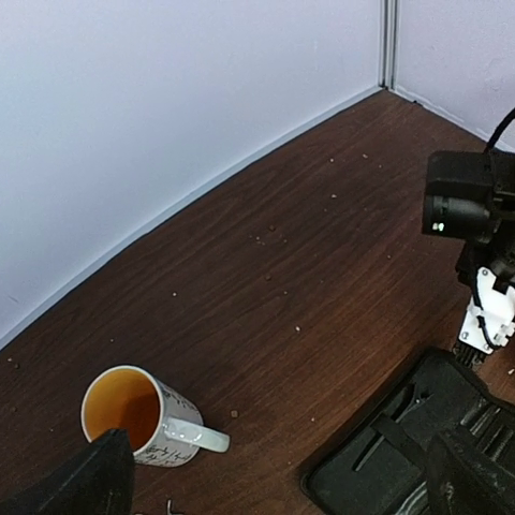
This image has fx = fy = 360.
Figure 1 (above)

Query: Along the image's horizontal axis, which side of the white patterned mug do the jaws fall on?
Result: right
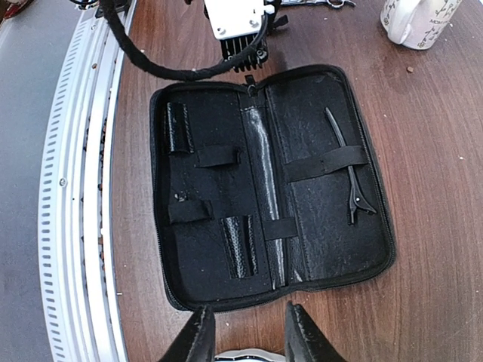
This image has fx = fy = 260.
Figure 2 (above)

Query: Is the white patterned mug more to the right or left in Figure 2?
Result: right
